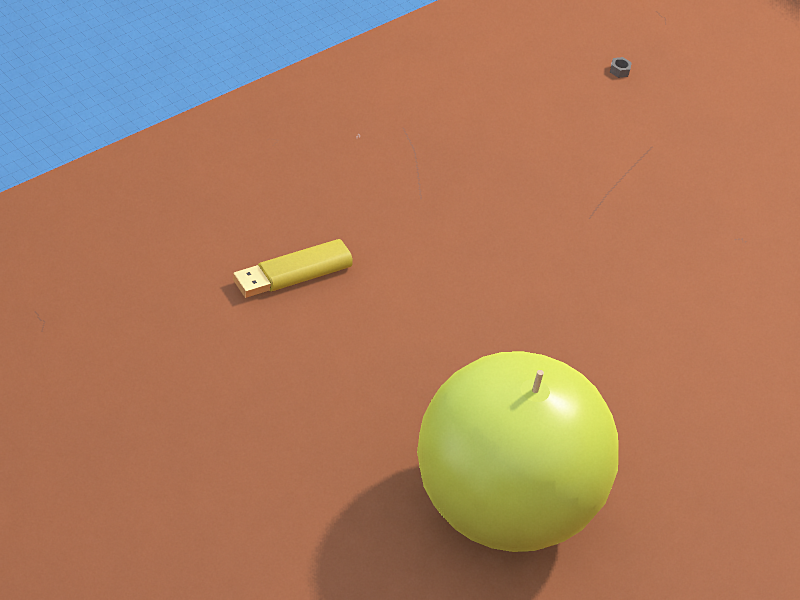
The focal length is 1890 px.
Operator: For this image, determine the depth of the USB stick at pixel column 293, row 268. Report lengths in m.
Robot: 0.811
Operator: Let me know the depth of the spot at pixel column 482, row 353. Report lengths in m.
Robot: 0.804
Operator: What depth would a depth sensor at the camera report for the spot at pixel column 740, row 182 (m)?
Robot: 0.903
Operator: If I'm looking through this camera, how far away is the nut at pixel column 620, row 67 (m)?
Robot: 0.952
